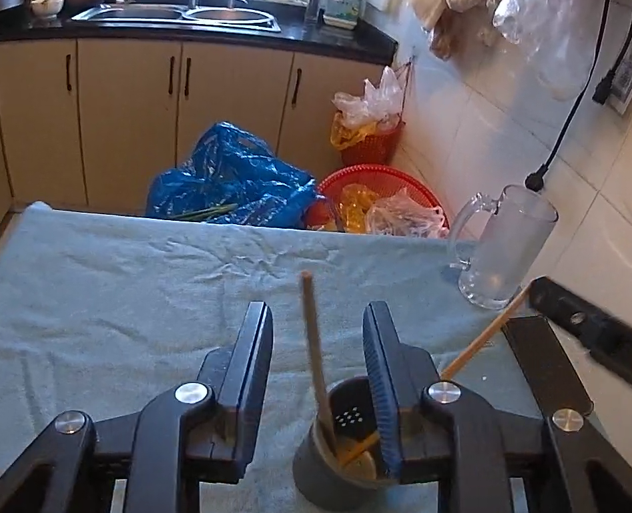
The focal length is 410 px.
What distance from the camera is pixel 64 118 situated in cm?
118.9

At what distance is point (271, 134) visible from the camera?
4.573ft

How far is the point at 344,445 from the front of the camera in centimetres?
25.7

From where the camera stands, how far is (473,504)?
0.054m

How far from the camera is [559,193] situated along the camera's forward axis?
0.623 metres

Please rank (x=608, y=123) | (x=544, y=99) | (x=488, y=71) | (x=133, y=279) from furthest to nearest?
(x=488, y=71) > (x=544, y=99) > (x=608, y=123) > (x=133, y=279)

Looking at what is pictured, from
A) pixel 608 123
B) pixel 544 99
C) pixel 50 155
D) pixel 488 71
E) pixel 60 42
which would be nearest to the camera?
pixel 608 123

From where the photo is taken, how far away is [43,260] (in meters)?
0.406

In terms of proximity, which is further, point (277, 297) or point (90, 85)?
point (90, 85)

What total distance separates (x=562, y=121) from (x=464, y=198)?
340 millimetres

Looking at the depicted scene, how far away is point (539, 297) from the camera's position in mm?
187

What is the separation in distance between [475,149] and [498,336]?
0.535m

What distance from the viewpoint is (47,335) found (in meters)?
0.341

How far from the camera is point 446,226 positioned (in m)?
0.880

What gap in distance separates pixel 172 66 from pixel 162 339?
1.089 m

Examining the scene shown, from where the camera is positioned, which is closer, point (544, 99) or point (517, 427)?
point (517, 427)

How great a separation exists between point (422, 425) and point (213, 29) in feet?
4.387

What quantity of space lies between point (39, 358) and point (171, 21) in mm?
1223

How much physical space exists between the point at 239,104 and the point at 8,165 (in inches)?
38.30

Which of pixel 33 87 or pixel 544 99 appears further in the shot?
pixel 33 87

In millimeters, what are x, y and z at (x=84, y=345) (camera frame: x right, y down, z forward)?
(-223, 92, 347)

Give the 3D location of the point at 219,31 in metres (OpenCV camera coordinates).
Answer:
(-0.307, -0.698, 1.124)

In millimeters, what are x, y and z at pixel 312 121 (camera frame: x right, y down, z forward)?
(-12, -471, 1388)
